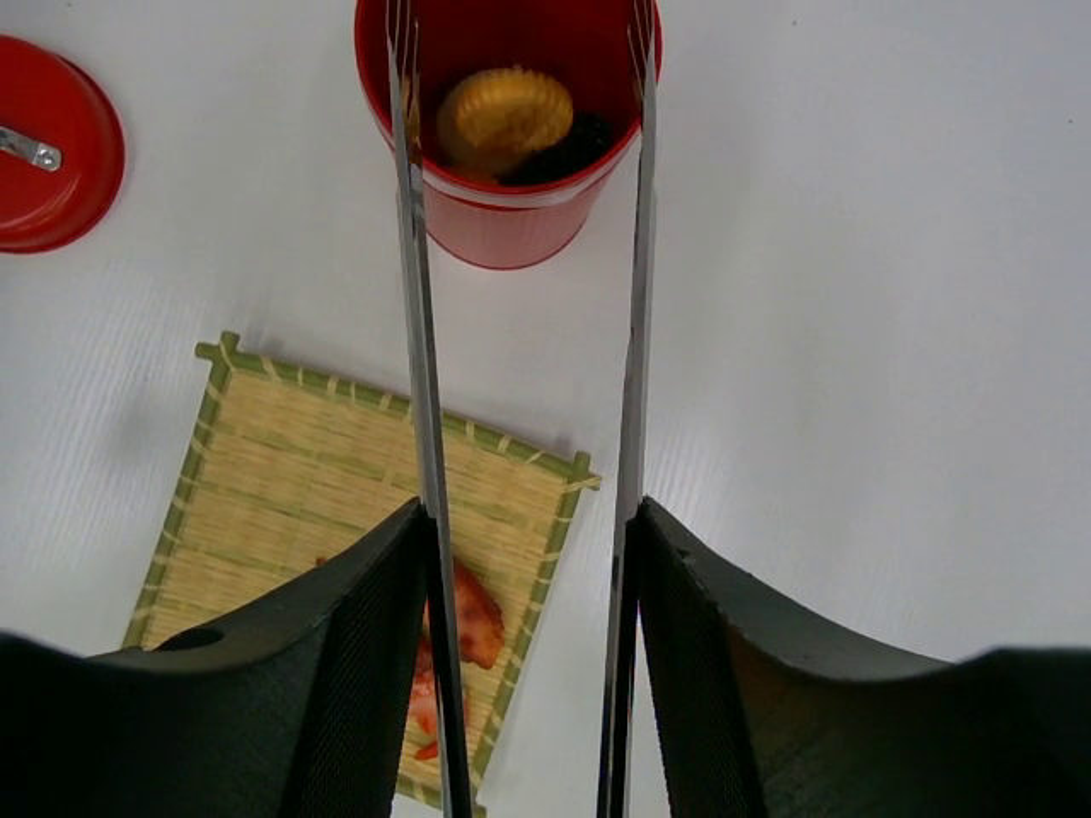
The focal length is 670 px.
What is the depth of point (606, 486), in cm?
38.8
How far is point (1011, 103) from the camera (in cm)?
40.2
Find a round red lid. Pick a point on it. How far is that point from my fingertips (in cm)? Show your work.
Where the fingertips would meet: at (528, 505), depth ≈ 14.9 cm
Round red lid: at (62, 145), depth ≈ 33.8 cm
Forward = object depth - fingertip depth = 33.8 - 14.9 = 18.9 cm
Right of the fingertips ≈ -24.4 cm
Down from the fingertips ≈ -15.8 cm
Distance = √(forward² + right² + down²) = √(18.9² + (-24.4)² + (-15.8)²) = 34.7 cm
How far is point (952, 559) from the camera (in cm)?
40.9
